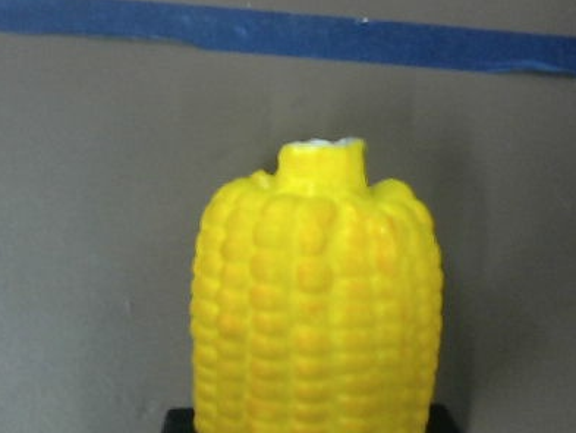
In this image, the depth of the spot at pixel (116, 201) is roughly 16 centimeters.
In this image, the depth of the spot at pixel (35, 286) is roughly 16 centimeters.
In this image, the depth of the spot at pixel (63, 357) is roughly 16 centimeters.
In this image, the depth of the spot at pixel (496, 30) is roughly 16 centimeters.
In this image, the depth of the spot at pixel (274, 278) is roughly 13 centimeters.
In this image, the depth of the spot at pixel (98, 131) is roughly 16 centimeters.
